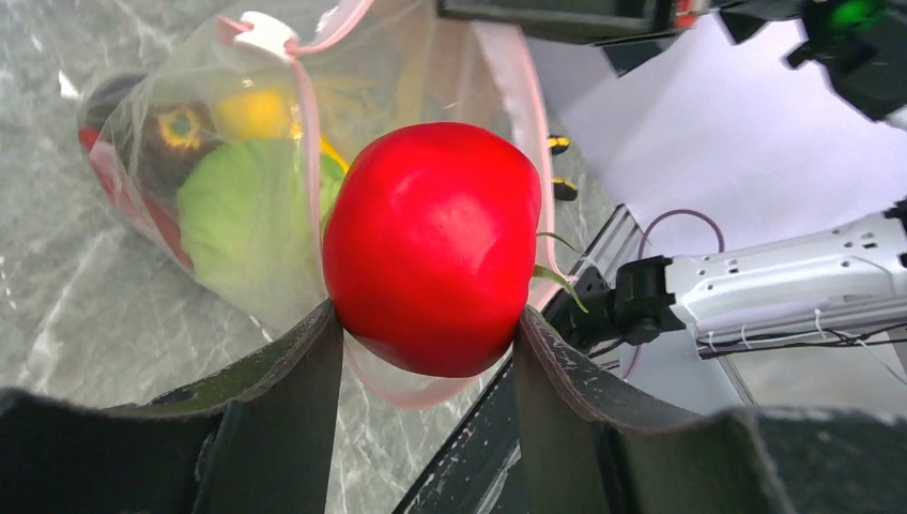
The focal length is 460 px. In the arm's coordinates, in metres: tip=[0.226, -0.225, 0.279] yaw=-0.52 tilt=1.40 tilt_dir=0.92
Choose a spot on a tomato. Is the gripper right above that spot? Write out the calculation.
Tomato: at (433, 246)
Going straight down, the gripper lands at: (433, 314)
Error right in the image: about -0.022 m
Error up in the image: about 0.004 m
Image right, in the arm's axes = (cos(yaw), sin(yaw)) = (cos(-0.52), sin(-0.52)) = (0.868, -0.497)
Image up, in the arm's axes = (-sin(yaw), cos(yaw)) = (0.497, 0.868)
Move = error right * image right + error up * image up = -0.022 * (0.868, -0.497) + 0.004 * (0.497, 0.868) = (-0.017, 0.014) m
Goal = tip + move = (0.226, -0.225) + (-0.017, 0.014) = (0.209, -0.211) m
Length of the move = sqrt((-0.017)^2 + 0.014^2) = 0.022 m
Lined up (within 0.02 m)? 0.022 >= 0.02, so no
